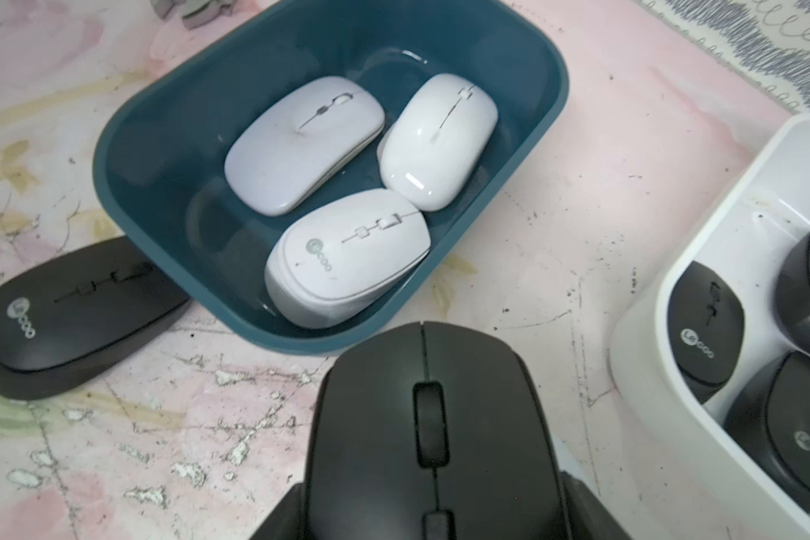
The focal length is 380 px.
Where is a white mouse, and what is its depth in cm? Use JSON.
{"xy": [323, 122], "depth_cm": 24.0}
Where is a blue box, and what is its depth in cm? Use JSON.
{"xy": [391, 21], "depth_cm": 27.9}
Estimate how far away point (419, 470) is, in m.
0.08
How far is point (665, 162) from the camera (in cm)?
30.8
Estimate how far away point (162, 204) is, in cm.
20.6
